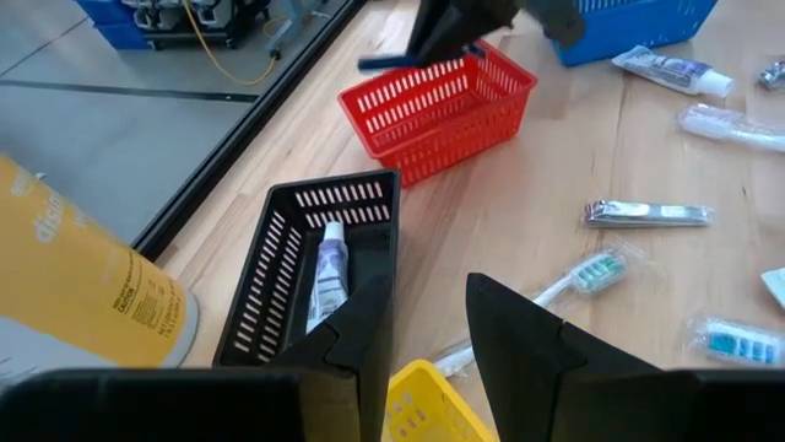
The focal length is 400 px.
I'm curious how long the tube at [685, 75] is. Use m. 0.100 m
depth check: the yellow basket vs the tube at [685, 75], which is farther the tube
I'd like to know the distance between the yellow basket at [429, 415] and the toothbrush at [601, 270]. Use m. 0.144 m
